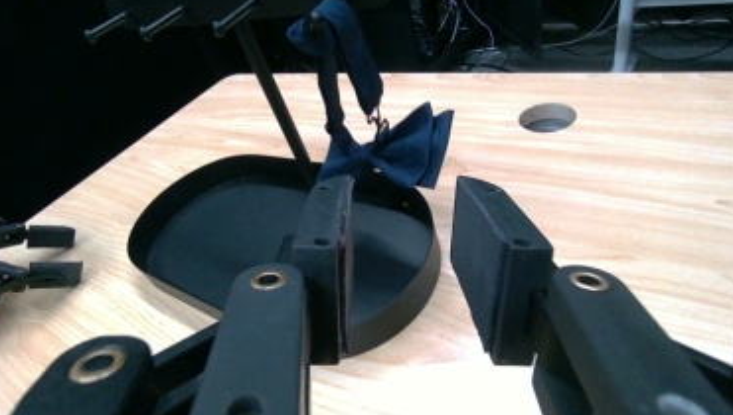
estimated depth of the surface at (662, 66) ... 147.9 cm
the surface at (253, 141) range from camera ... 53.0 cm
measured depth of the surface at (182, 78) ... 113.1 cm
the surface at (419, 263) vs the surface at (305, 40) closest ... The surface at (305, 40)
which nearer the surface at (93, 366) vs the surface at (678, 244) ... The surface at (93, 366)
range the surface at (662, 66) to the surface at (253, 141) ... 157.0 cm
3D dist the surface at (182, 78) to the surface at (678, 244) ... 116.2 cm
